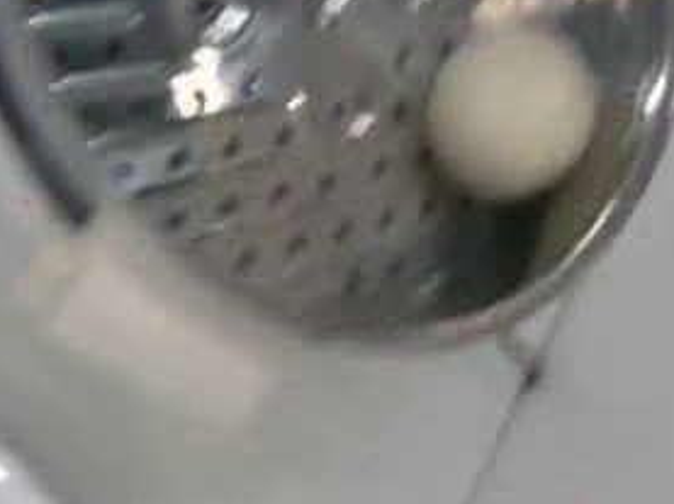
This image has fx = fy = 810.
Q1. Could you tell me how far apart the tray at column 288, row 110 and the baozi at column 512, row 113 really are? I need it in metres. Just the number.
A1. 0.101

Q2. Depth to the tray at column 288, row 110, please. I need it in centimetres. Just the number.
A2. 33.8

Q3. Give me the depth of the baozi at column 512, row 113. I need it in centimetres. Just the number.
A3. 35.6

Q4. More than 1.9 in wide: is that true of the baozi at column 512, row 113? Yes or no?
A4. Yes.

